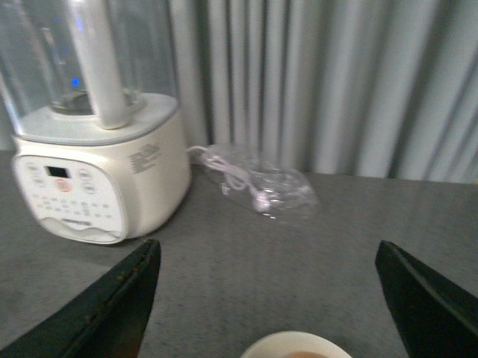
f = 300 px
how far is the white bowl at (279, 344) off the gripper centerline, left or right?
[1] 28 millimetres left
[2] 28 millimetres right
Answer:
2
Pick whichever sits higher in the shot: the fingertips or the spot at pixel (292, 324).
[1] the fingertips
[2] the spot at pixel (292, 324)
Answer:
1
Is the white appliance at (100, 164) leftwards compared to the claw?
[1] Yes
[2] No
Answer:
1
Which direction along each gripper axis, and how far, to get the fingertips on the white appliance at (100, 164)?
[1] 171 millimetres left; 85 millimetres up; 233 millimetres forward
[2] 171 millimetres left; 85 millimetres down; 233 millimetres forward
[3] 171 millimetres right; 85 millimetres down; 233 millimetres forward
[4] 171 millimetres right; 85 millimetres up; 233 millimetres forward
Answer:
2
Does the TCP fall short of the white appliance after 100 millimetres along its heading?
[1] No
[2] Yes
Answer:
2
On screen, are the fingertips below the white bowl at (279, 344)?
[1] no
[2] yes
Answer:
1
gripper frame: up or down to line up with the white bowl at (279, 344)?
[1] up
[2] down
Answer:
2
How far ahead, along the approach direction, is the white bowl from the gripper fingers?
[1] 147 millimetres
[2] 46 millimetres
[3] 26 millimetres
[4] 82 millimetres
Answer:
4
